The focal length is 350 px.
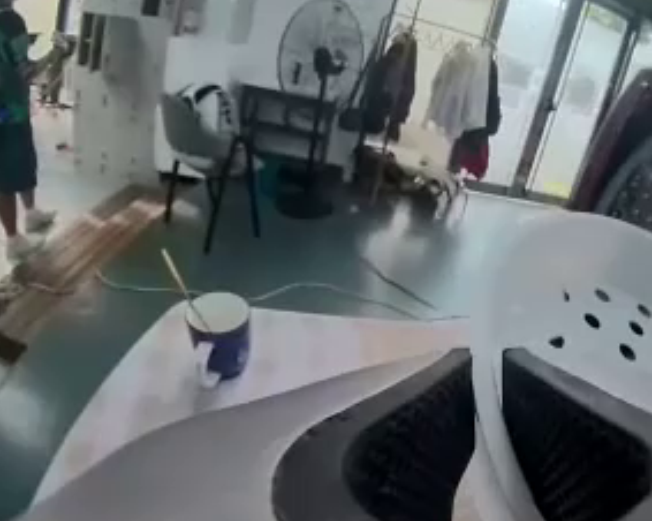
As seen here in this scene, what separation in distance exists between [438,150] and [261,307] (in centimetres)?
220.8

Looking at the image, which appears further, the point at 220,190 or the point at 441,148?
the point at 441,148

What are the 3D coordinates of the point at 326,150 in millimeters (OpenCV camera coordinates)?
(-33, -907, 2965)

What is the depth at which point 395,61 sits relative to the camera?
230.6 cm

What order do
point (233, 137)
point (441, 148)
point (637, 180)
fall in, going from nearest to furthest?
point (637, 180) → point (233, 137) → point (441, 148)

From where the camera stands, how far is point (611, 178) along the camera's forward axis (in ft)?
0.62

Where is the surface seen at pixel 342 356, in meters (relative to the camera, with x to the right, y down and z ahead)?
(0.019, 0.137, 0.528)

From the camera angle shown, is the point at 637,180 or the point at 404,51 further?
the point at 404,51

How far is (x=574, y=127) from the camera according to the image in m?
2.76

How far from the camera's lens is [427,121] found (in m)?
2.88

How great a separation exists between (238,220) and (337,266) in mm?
705

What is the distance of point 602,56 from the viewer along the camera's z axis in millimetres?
2303

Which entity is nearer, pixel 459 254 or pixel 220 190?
pixel 220 190

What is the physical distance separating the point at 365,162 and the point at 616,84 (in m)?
2.78

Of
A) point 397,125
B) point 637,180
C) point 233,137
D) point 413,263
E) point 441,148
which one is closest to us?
point 637,180

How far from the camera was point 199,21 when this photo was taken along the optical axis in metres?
2.35

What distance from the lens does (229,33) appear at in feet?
7.77

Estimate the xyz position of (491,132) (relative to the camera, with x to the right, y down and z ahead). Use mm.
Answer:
(1308, -1040, 2509)

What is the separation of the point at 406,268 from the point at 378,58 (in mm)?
1725

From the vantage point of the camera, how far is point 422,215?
270.1 cm

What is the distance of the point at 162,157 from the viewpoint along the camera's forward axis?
2.77 m

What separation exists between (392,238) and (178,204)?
55.00 inches

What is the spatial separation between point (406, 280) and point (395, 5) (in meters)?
2.14
